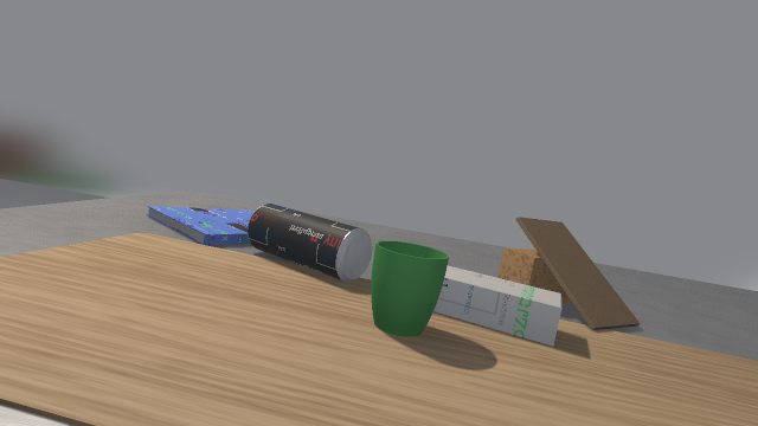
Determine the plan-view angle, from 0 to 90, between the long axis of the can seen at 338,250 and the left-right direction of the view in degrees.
35

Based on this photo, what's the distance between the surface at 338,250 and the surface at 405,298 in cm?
11.7

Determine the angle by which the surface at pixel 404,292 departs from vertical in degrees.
6

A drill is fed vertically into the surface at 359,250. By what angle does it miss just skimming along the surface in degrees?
0

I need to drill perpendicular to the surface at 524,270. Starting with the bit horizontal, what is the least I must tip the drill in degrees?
0

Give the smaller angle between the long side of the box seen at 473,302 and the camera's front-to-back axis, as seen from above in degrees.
68

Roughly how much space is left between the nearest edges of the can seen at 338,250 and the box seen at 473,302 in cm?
5.3

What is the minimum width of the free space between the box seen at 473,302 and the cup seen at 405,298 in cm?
3.1

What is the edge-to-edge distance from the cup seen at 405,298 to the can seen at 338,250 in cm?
6.7

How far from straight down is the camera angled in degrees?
84

